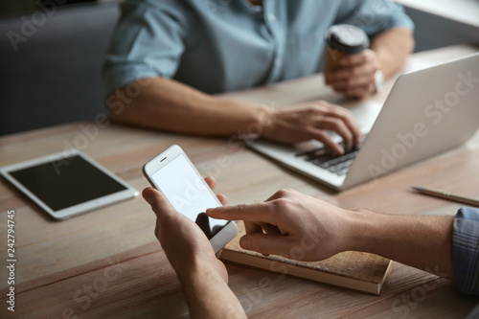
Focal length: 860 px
* **longest extent of the closed notebook (centimeters):** 21
* **true length of the tablet screen at pixel column 66, row 182 (centimeters):** 17
* **the white smartphone at pixel column 189, row 193 end-to-end length (centimeters):** 14
* **which nearer the closed notebook vs the laptop keyboard:** closed notebook
* **farther from viewpoint the white smartphone at pixel column 189, row 193 vs the tablet screen at pixel column 66, row 182:** tablet screen
